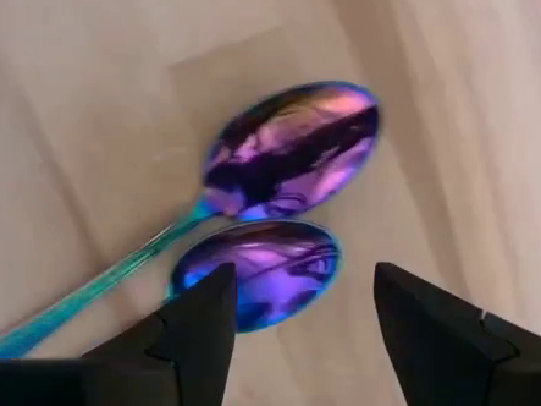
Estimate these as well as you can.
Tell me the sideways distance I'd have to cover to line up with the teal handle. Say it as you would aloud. Ten centimetres left
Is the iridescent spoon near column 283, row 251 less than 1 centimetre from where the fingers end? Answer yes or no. No
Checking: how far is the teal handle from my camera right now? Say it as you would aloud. Fourteen centimetres
